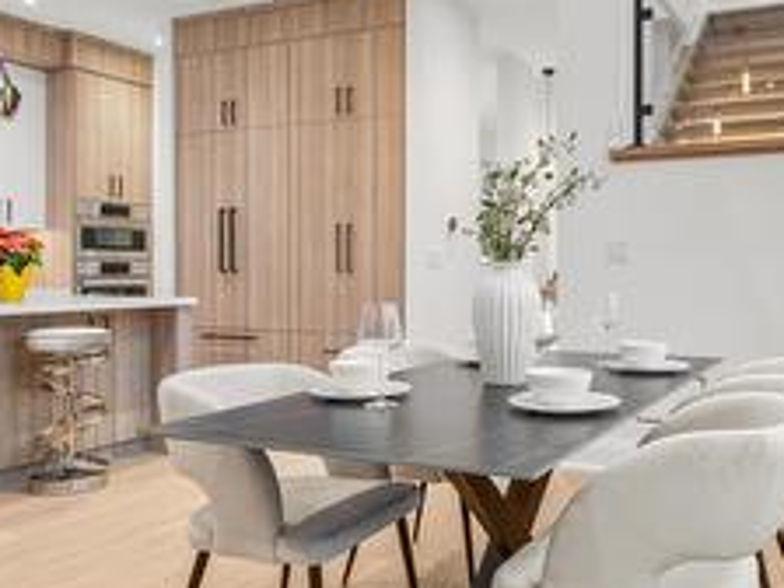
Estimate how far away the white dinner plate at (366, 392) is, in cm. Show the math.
Endpoints: (308, 391), (410, 392)
Physical size ≈ 26.3 cm
Size in the image = √((410 - 308)² + (392 - 391)²) = 102 px
Focal length ≈ 790 px
Depth = focal length × physical size / size in the image = 790 × 26.3 / 102 = 203.7 cm
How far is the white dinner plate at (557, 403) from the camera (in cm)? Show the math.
Endpoints: (508, 403), (621, 403)
Physical size ≈ 27.5 cm
Size in the image = 621 - 508 = 113 px
Depth = focal length × physical size / size in the image = 790 × 27.5 / 113 = 192.3 cm
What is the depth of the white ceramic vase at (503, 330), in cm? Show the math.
Endpoints: (507, 261), (507, 386)
Physical size ≈ 36.7 cm
Size in the image = 386 - 261 = 125 px
Depth = focal length × physical size / size in the image = 790 × 36.7 / 125 = 231.9 cm
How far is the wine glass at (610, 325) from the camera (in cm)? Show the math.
Endpoints: (609, 291), (613, 352)
Physical size ≈ 22.8 cm
Size in the image = √((613 - 609)² + (352 - 291)²) = 61 px
Depth = focal length × physical size / size in the image = 790 × 22.8 / 61 = 295.3 cm
